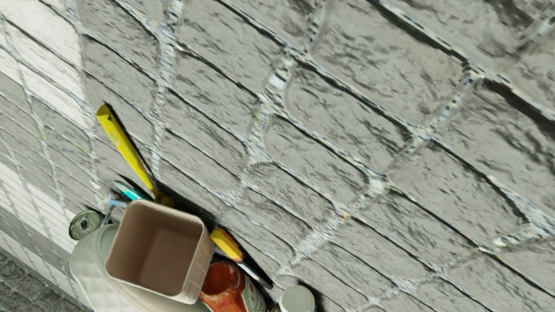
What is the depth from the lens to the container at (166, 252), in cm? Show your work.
Edges: (115, 235), (209, 266)
Physical size across the view ≈ 11.0 cm
Size in pixels = √((209 − 115)² + (266 − 235)²) = 99 px
Focal length ≈ 830 px
Depth = focal length × physical size / size in pixels = 830 × 11.0 / 99 = 92.2 cm
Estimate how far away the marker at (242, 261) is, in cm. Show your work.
Edges: (213, 229), (268, 290)
Physical size across the view ≈ 9.1 cm
Size in pixels = √((268 − 213)² + (290 − 229)²) = 82 px
Depth = focal length × physical size / size in pixels = 830 × 9.1 / 82 = 92.1 cm
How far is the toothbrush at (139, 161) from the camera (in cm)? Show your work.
Edges: (100, 106), (167, 206)
Physical size across the view ≈ 12.1 cm
Size in pixels = √((167 − 100)² + (206 − 106)²) = 120 px
Depth = focal length × physical size / size in pixels = 830 × 12.1 / 120 = 83.7 cm
